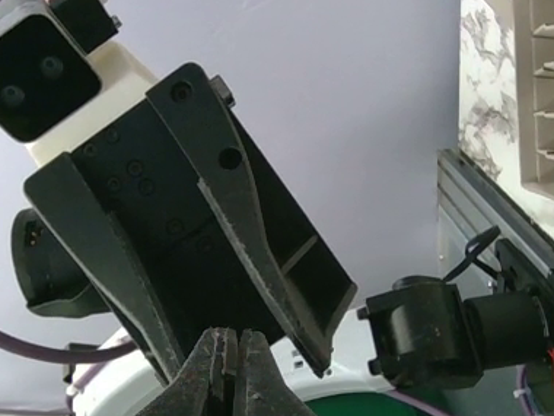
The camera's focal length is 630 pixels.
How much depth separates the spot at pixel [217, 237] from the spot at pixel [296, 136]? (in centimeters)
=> 52.0
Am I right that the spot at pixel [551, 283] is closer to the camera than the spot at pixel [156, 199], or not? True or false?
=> false
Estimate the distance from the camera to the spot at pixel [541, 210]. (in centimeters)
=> 52.6
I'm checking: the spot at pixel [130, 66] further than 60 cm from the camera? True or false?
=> false
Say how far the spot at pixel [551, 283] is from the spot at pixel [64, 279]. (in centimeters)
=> 38.8
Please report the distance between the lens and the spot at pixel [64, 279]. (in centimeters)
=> 30.5
